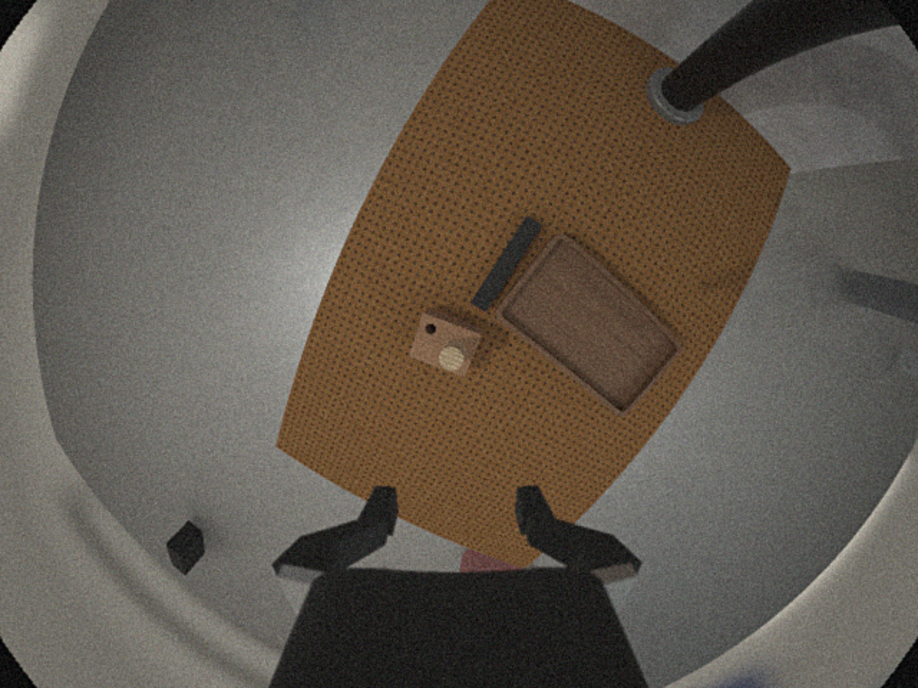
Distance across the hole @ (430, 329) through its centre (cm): 1.4 centimetres
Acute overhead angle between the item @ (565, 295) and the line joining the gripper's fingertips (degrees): 36°
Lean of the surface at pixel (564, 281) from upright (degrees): 90°
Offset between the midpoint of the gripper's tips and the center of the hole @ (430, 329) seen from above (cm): 6.9 centimetres
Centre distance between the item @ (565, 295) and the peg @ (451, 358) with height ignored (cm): 18.7 centimetres
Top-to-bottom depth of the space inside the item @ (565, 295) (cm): 1.5 centimetres
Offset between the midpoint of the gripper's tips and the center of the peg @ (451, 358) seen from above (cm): 5.2 centimetres
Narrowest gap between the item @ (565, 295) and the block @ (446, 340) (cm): 2.6 centimetres
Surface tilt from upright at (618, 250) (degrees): 90°
